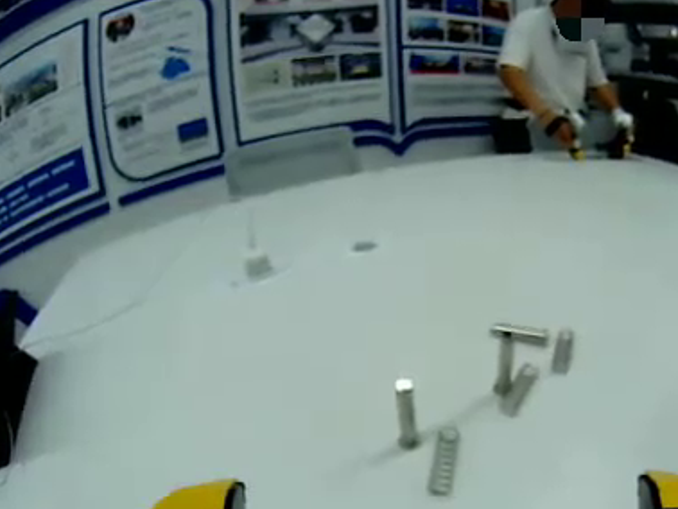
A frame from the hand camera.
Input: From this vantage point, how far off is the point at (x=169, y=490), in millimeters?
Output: 242 millimeters.
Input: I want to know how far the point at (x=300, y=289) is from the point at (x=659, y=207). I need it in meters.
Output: 0.827 meters.
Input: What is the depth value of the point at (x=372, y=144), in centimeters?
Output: 236.7 centimeters.
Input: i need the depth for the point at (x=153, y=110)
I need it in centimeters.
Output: 188.1 centimeters.
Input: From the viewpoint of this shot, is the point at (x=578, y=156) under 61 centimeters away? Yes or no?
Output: No.
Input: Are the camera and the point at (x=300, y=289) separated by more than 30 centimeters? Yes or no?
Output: Yes.
